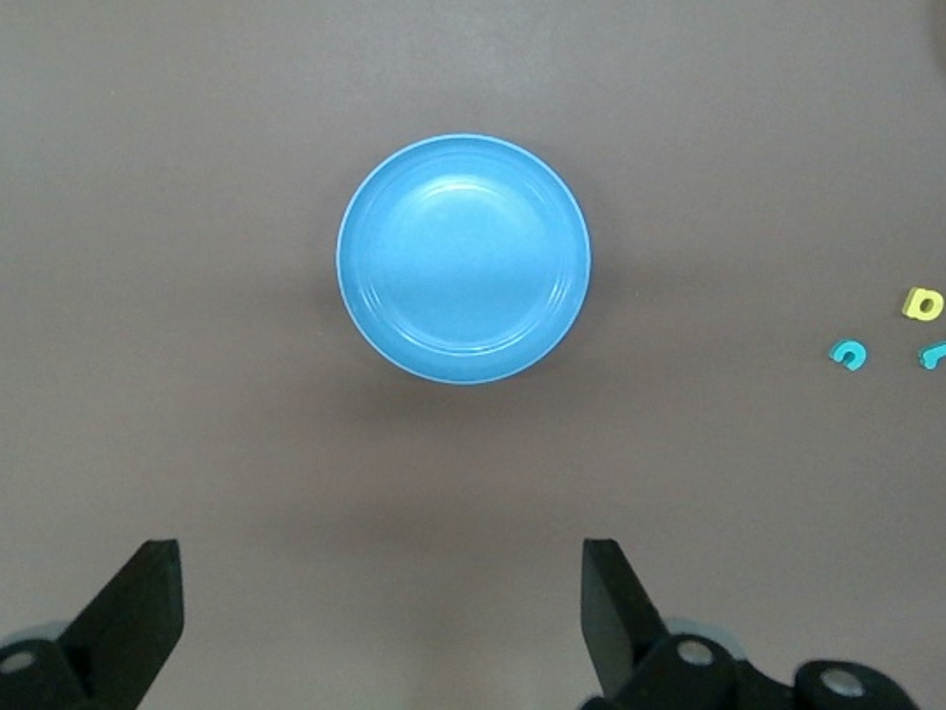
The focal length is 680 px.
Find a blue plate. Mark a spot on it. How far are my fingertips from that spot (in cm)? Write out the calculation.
Where the fingertips would meet: pixel (384, 554), depth ≈ 16.4 cm
Blue plate: pixel (462, 247), depth ≈ 54.5 cm
Forward = object depth - fingertip depth = 54.5 - 16.4 = 38.1 cm
Right of the fingertips ≈ 3.9 cm
Down from the fingertips ≈ -10.3 cm
Total distance = √(forward² + right² + down²) = √(38.1² + 3.9² + (-10.3)²) = 39.7 cm
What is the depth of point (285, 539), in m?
0.615
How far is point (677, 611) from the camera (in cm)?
60.5
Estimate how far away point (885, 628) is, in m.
0.595
